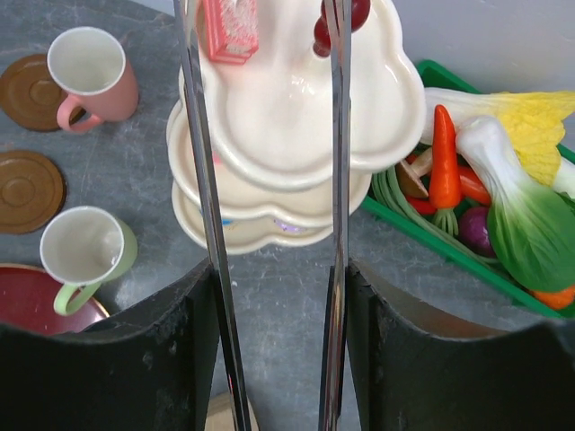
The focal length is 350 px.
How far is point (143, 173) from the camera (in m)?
0.484
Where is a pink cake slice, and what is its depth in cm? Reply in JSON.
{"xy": [230, 18], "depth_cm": 22.8}
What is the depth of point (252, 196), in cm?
36.2
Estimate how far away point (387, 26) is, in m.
0.288
